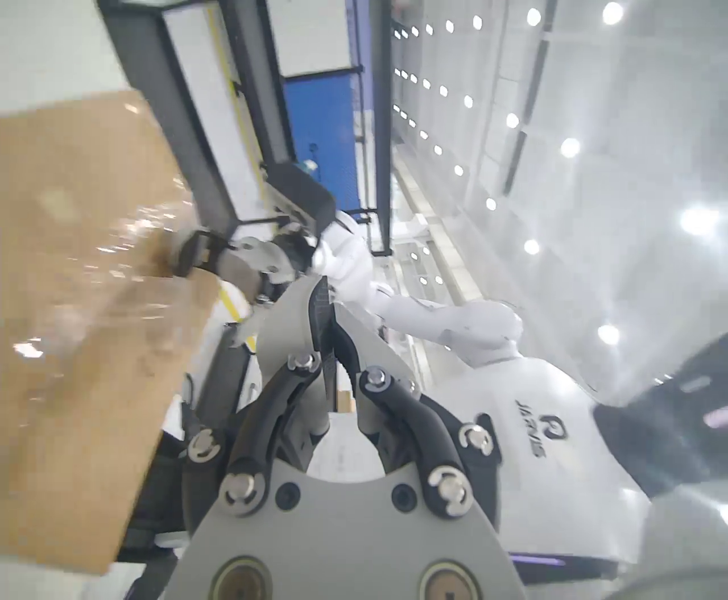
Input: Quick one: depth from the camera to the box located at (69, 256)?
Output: Around 162 mm.
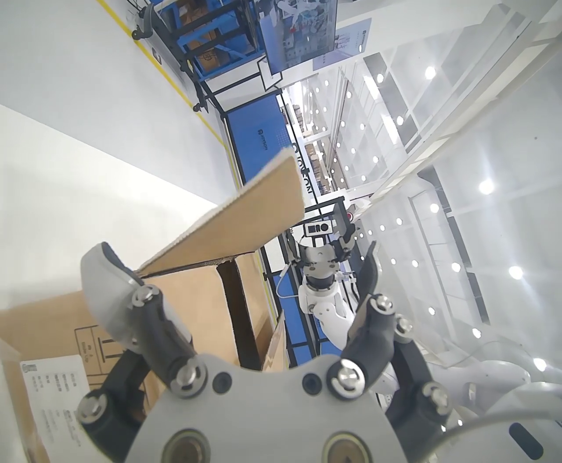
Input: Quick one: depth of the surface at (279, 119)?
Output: Around 3305 mm.
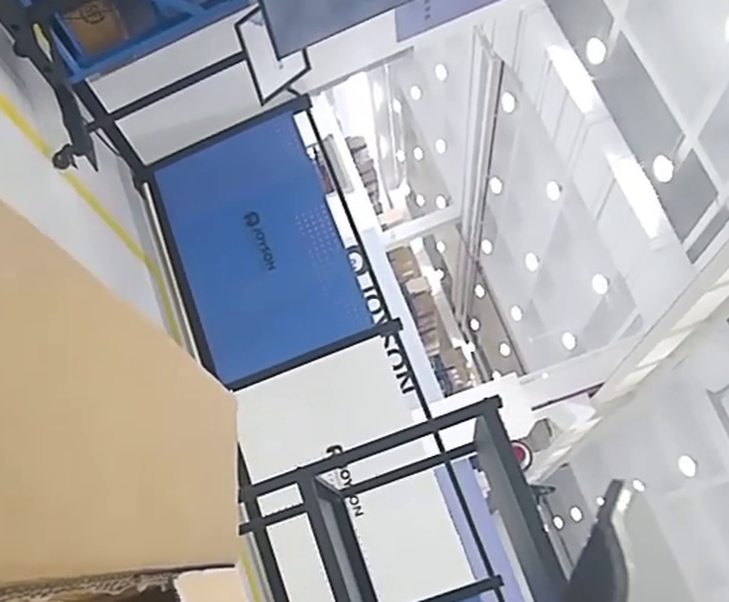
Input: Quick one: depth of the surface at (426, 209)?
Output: Around 6132 mm.
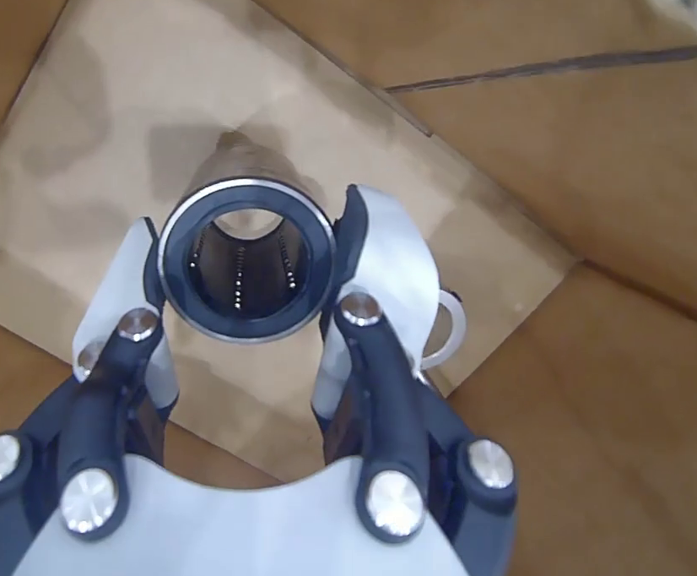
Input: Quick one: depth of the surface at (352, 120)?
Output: Around 189 mm.
